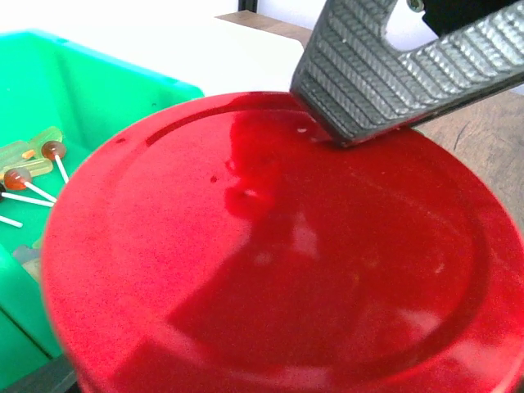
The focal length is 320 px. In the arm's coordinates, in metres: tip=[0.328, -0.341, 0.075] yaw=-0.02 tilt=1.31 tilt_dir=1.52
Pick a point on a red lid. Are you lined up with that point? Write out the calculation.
Red lid: pixel (230, 253)
Where the gripper would land if lowered vertically: (267, 316)
Offset right in the image: about -0.011 m
Offset up in the image: about -0.027 m (measured in the arm's xy plane; from this camera angle, the point appears above the landing spot)
Image right, in the arm's axes = (cos(yaw), sin(yaw)) = (cos(-0.02), sin(-0.02)) = (1.000, -0.020)
Image up, in the arm's axes = (-sin(yaw), cos(yaw)) = (0.020, 1.000)
Move = offset right * image right + offset up * image up = -0.011 * (1.000, -0.020) + (-0.027) * (0.020, 1.000) = (-0.012, -0.027) m
New position = tip + move = (0.328, -0.341) + (-0.012, -0.027) = (0.316, -0.368) m
Length of the move = sqrt((-0.012)^2 + (-0.027)^2) = 0.030 m
Lined up (within 0.02 m)? 0.030 >= 0.02, so no
